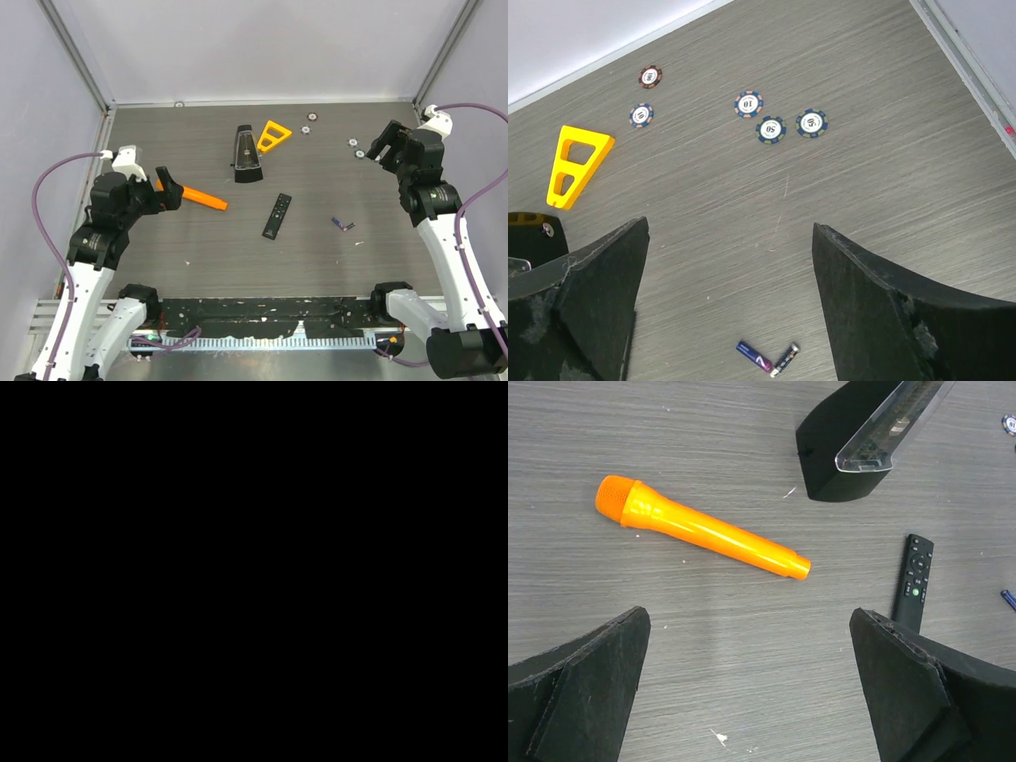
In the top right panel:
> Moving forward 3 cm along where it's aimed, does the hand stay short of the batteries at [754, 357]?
No
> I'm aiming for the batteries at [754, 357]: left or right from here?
Right!
